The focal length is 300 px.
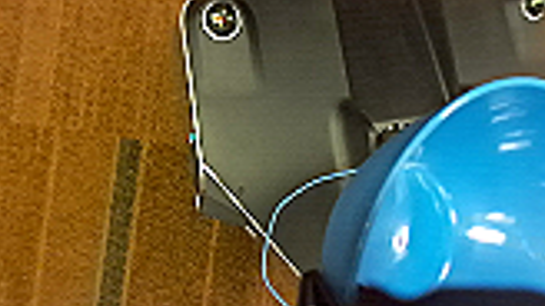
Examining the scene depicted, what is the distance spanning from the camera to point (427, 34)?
20.08 inches

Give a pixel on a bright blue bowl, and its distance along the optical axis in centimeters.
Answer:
(443, 197), 17.9 centimeters

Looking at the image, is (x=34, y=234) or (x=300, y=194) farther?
(x=34, y=234)

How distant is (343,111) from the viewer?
0.429 metres

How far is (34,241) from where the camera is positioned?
63.8cm

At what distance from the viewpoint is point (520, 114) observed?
0.148m

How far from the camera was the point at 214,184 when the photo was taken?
39.8 cm

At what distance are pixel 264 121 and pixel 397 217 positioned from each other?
26.7 cm

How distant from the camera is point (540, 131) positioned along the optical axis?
15.2cm

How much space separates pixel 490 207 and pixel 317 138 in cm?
25.9

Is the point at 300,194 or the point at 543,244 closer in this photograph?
the point at 543,244

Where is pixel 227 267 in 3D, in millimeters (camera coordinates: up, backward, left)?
(-272, -713, 106)

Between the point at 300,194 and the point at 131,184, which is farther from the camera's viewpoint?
the point at 131,184

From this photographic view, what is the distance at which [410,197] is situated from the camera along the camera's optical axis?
0.571ft

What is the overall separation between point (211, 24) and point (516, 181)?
0.373 meters

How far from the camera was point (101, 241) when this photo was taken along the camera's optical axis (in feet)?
2.171

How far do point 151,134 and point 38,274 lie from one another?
37.8 cm

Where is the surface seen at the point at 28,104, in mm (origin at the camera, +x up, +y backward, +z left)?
(101, -628, 509)
